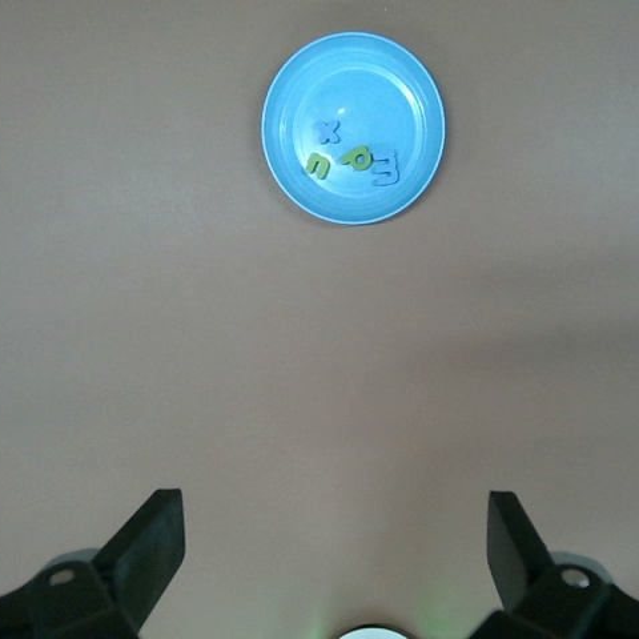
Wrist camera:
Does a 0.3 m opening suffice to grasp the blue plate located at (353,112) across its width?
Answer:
yes
